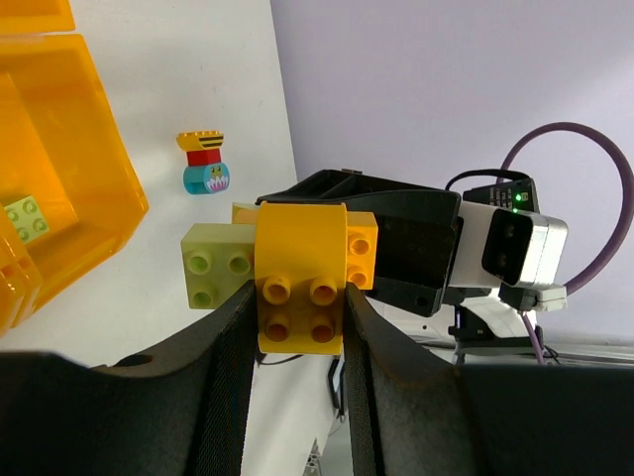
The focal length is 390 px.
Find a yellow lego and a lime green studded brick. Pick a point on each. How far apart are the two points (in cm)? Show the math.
Yellow lego: pixel (300, 238), depth ≈ 13.0 cm
Lime green studded brick: pixel (216, 250), depth ≈ 14.1 cm
Gap in the image plane ≈ 3.1 cm
Depth gap = 14.1 - 13.0 = 1.1 cm
Total distance = √(gap in the image plane² + depth gap²) = √(3.1² + 1.1²) = 3.3 cm
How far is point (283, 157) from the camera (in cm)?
81.8
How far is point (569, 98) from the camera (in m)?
0.71
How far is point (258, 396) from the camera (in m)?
0.71
